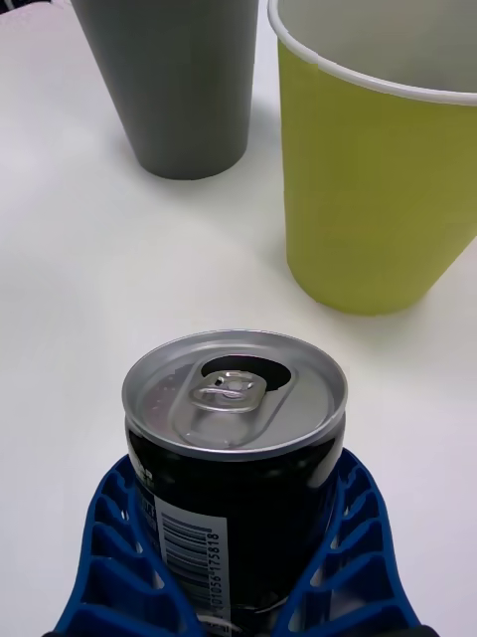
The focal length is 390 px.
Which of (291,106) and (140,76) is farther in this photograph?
(140,76)

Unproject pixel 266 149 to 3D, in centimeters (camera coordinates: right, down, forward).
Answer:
(4.3, -22.9, 52.0)

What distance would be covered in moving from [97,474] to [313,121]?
0.293 metres

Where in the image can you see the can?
(237,439)

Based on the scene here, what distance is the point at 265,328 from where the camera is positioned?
1.240ft

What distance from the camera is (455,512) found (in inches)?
11.33

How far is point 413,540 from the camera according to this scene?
279mm

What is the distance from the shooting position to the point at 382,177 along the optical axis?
0.764 ft

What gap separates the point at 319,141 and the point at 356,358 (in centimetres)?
19.5

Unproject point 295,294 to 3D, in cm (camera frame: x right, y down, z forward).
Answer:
(6.2, -2.8, 40.0)

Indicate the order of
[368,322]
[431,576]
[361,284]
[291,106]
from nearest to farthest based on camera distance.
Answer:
[291,106]
[431,576]
[361,284]
[368,322]

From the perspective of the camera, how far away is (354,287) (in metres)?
0.345

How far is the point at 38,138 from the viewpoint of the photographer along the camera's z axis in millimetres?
554

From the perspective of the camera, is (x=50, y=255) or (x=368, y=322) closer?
(x=368, y=322)

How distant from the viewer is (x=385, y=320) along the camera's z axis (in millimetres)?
377

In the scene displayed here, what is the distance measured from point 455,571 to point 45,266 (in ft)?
1.496

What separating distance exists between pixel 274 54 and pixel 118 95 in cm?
35.1

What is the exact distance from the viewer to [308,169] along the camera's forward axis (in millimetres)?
269
